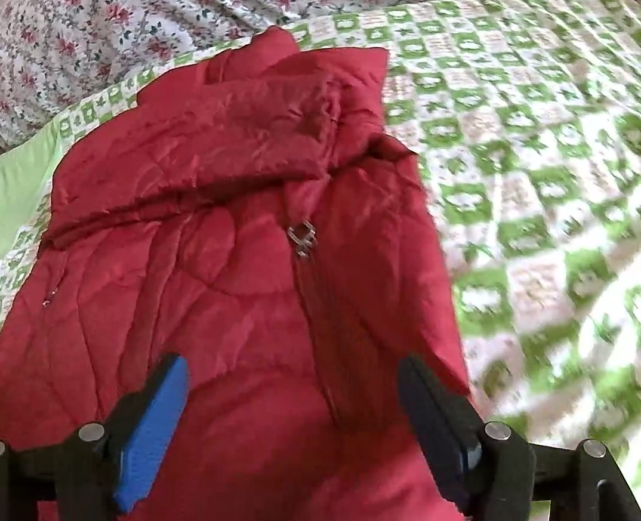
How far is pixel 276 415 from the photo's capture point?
175 mm

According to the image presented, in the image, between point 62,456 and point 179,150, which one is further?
point 179,150

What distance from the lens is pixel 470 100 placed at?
339mm

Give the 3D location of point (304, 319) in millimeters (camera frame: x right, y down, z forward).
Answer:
(-10, 36, 224)

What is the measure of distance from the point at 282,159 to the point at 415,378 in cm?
23.5

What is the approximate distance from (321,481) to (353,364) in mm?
68

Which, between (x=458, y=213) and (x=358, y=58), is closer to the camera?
(x=458, y=213)

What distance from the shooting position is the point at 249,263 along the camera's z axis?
0.27 metres

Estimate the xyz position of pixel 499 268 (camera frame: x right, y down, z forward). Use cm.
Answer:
(11.6, 0.5, 21.7)

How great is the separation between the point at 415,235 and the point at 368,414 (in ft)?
0.35

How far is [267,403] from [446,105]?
13.04 inches

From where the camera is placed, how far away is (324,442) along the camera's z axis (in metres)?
0.16

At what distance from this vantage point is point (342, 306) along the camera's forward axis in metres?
0.21

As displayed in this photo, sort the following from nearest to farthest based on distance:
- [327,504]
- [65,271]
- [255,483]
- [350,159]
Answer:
[327,504] → [255,483] → [350,159] → [65,271]

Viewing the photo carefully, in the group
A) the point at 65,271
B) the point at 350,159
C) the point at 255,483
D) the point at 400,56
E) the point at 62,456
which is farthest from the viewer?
the point at 400,56

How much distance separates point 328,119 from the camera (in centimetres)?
30.4

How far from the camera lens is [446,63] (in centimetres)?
40.0

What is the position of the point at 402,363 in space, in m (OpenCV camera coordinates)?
(0.026, 0.032, 0.109)

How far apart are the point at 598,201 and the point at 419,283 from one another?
0.18 meters

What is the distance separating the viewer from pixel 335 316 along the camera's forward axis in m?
0.21

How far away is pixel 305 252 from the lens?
0.26 metres

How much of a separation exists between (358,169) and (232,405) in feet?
0.65

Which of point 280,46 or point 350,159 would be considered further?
point 280,46
